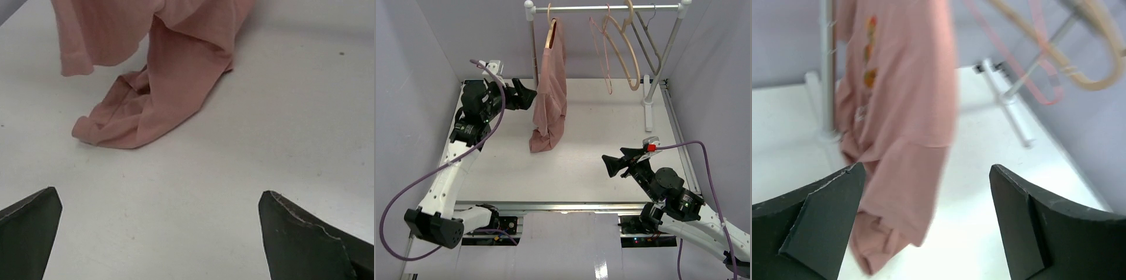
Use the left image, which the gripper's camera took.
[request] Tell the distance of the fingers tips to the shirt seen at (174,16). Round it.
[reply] about 0.31 meters
